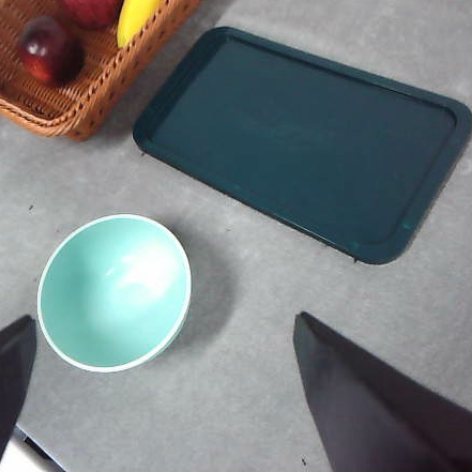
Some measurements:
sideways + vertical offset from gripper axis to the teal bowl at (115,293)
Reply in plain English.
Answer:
Aligning the claw with the teal bowl at (115,293) in the end effector's frame takes 4.3 cm left and 14.0 cm down.
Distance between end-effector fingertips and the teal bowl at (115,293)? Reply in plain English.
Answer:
The gap between the jaw tips and the teal bowl at (115,293) is about 29.2 cm.
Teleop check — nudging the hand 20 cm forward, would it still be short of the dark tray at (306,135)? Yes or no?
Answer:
Yes
